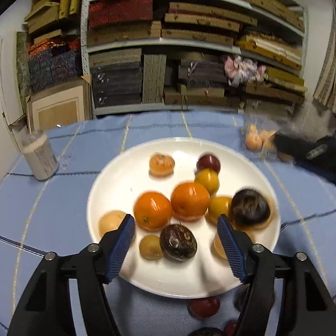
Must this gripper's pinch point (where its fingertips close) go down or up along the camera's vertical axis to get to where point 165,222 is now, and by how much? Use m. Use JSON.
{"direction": "down", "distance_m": 0.020}

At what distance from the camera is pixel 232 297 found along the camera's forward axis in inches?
4.78

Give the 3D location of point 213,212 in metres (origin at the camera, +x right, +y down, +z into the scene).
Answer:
(0.055, 0.053, 0.181)

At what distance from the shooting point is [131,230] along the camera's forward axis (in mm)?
109

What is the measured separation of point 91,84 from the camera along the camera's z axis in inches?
38.37

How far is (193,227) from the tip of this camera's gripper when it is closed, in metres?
0.075

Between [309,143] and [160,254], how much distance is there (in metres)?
0.162

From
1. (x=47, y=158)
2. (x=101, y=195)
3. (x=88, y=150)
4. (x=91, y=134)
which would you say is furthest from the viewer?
(x=91, y=134)

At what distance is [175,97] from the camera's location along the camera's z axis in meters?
1.143

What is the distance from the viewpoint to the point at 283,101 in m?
1.086

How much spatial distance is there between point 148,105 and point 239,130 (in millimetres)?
918

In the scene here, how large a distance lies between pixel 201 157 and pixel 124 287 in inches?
8.31

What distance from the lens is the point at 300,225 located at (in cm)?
18.3

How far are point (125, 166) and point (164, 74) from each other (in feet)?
3.647

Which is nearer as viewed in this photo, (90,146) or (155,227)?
(155,227)

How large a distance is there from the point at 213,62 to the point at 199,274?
128.8cm

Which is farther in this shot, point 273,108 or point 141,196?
point 273,108

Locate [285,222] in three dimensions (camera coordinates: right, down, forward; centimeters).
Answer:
(18.6, 8.5, 19.0)

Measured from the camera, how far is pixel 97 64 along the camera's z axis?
3.004 feet

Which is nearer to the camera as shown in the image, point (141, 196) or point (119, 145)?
point (141, 196)

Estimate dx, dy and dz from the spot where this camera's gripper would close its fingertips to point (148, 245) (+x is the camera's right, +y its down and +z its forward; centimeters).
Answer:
(-2.7, 3.7, 1.9)

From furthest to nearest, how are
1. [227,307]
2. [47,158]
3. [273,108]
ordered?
[273,108], [47,158], [227,307]

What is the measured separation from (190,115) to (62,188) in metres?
0.398

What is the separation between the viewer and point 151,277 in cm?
13.0

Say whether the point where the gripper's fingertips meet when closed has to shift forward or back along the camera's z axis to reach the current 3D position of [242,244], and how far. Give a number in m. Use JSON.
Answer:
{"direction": "back", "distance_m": 0.052}

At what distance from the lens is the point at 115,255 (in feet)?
0.247

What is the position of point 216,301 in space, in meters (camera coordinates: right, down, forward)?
(0.044, 0.126, 0.105)
